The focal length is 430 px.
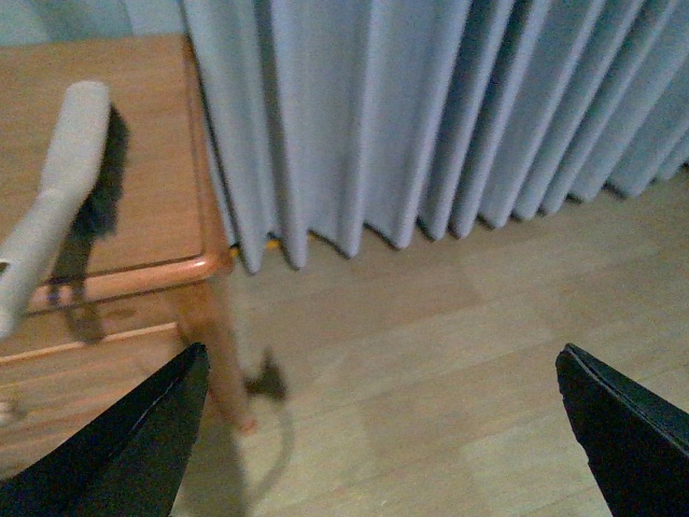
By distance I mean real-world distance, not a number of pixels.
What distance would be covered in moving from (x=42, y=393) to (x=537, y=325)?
794 mm

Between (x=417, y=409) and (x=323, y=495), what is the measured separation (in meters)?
0.205

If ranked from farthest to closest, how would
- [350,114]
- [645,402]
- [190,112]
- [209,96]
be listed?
[350,114] → [209,96] → [190,112] → [645,402]

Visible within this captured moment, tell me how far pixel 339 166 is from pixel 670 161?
33.27 inches

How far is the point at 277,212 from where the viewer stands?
2.731 ft

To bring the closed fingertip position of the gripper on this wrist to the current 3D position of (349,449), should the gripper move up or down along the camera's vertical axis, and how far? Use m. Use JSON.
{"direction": "down", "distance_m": 0.270}

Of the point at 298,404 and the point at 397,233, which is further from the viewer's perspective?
the point at 397,233

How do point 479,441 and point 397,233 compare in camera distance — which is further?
point 397,233

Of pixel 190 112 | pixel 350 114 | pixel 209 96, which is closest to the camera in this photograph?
pixel 190 112

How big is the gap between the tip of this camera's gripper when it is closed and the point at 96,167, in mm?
328

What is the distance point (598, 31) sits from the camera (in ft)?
2.281

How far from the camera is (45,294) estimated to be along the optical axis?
309 millimetres

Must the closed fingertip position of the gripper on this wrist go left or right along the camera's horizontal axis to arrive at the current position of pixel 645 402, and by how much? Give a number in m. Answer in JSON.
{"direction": "right", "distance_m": 0.047}

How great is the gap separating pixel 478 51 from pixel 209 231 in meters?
0.526

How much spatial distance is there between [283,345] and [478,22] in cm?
61.9

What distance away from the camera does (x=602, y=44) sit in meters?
0.701

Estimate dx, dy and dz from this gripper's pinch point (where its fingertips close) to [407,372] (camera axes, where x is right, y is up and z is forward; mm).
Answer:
(105, -172, 666)

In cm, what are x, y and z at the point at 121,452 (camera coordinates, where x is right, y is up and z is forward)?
(-3.5, -3.0, 6.7)

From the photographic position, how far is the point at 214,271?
33.2 cm

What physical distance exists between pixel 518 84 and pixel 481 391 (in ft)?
1.716

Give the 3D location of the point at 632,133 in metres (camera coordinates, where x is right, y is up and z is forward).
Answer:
(0.600, 0.272, 0.883)

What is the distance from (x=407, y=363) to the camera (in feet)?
2.554

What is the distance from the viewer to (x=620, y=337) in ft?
2.736

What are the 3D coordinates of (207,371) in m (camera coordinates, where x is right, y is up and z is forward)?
(-0.033, -0.026, 0.103)

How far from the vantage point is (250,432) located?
68.1 centimetres

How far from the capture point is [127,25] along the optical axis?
0.549 metres

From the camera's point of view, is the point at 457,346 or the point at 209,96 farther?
the point at 457,346
